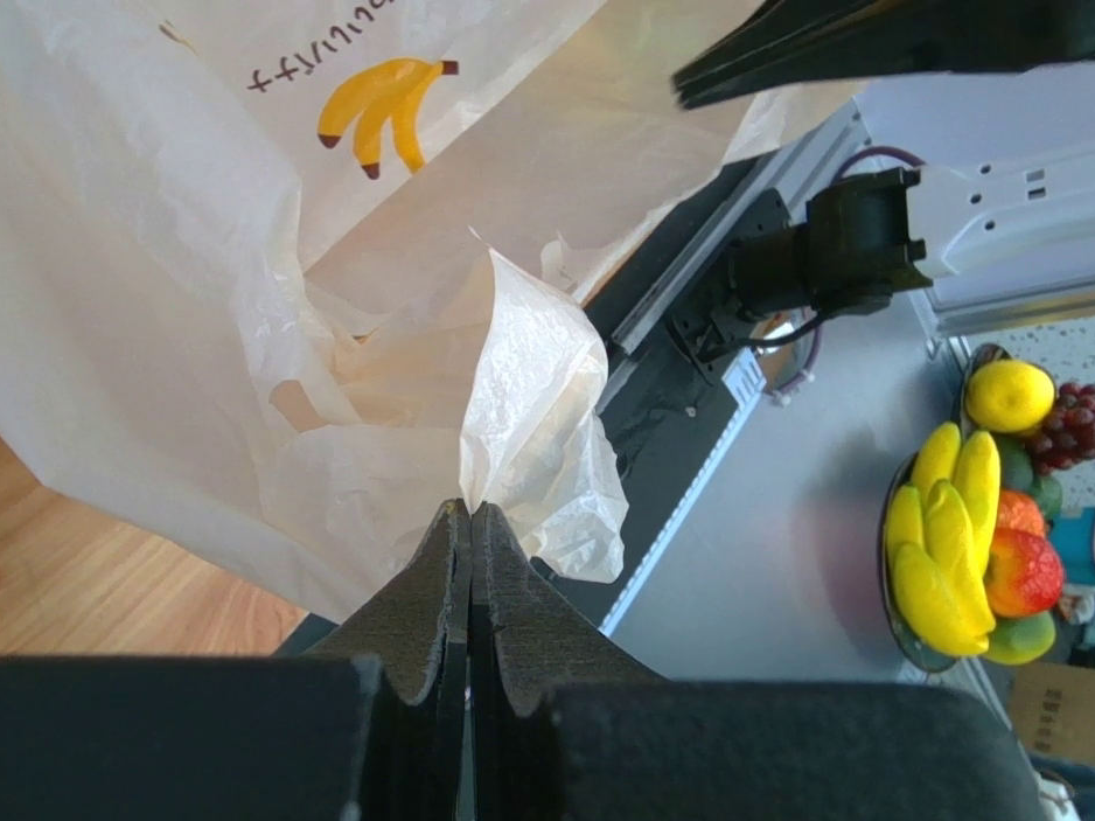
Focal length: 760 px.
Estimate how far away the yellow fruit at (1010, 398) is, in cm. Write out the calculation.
Physical size: about 7.7 cm
Endpoints: (1010, 360), (1010, 432)
Size in the image = 432 - 360 = 72 px
Depth = focal length * physical size / size in the image = 760 * 7.7 / 72 = 81.3 cm
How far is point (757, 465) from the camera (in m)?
0.608
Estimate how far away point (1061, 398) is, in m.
0.809
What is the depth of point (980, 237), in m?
0.463
